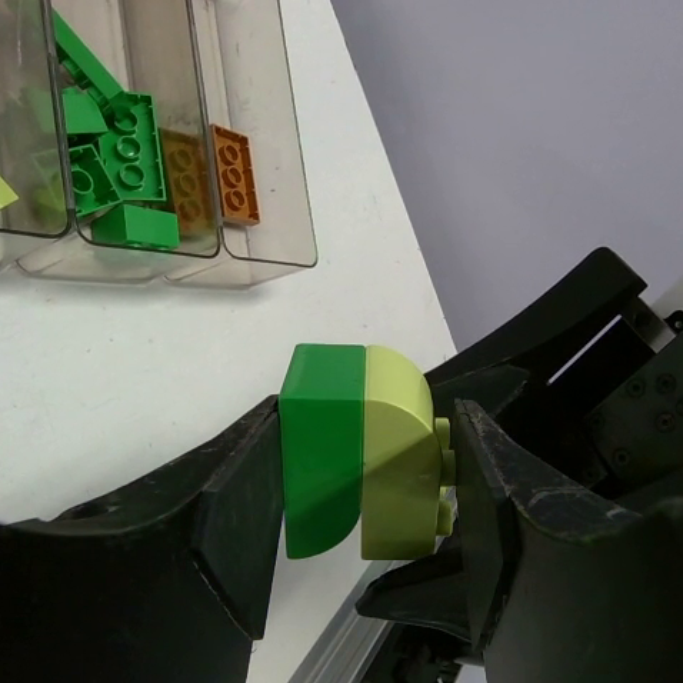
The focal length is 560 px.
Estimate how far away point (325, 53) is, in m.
0.52
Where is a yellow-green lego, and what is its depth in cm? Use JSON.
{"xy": [407, 456], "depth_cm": 13.2}
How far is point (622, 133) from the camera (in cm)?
53.3
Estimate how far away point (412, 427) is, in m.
0.13
